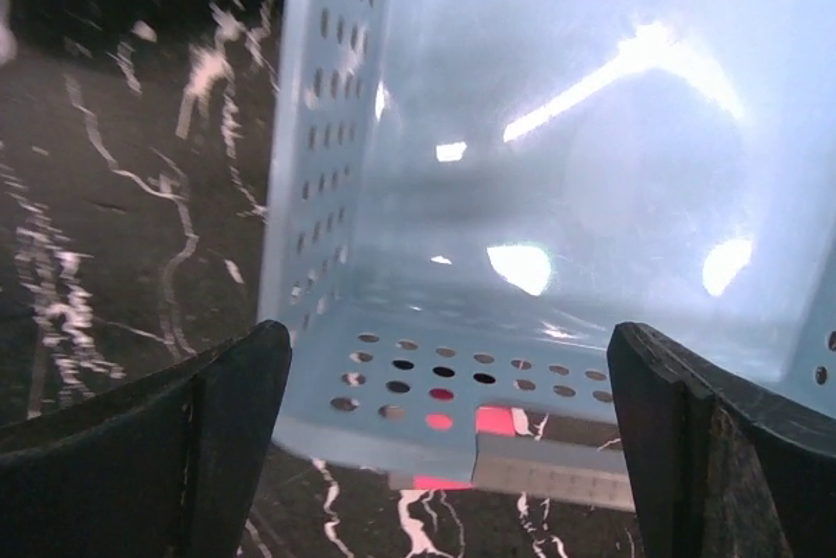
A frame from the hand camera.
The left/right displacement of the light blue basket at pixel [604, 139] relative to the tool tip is 2 in right.
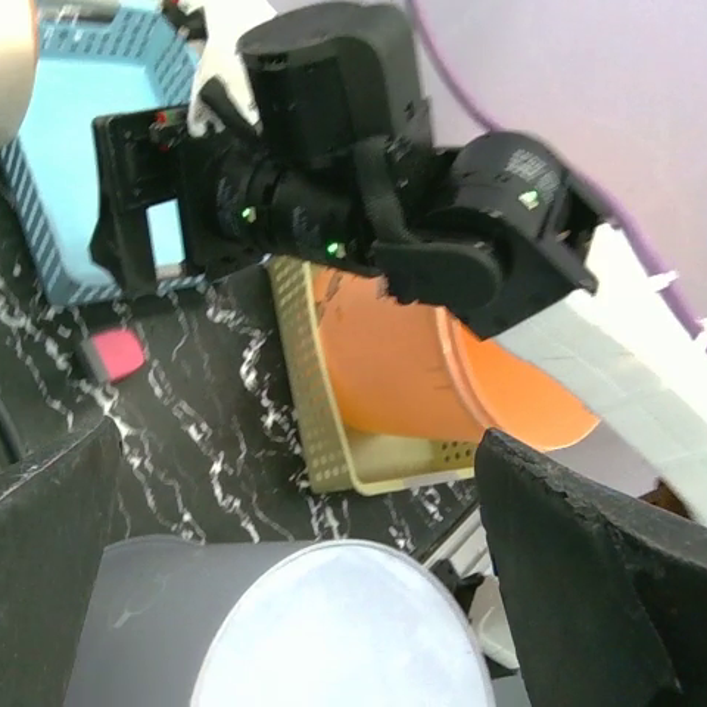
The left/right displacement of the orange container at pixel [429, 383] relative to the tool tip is 4 in right.
